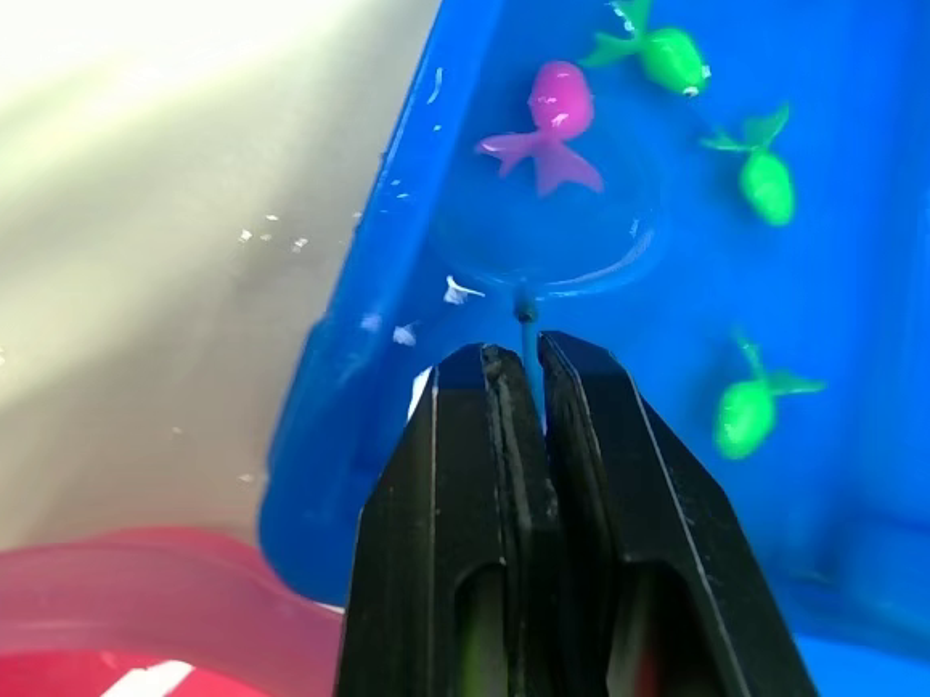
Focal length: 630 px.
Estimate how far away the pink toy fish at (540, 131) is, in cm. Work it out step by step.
True size ≈ 2.6 cm
Endpoints: (486, 138), (588, 125)
Apparent size = sqrt((588 - 486)^2 + (138 - 125)^2) = 103 px
Depth = focal length * true size / apparent size = 630 * 2.6 / 103 = 15.9 cm
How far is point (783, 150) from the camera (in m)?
0.18
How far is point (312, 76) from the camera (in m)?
0.18
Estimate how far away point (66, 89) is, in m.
0.17
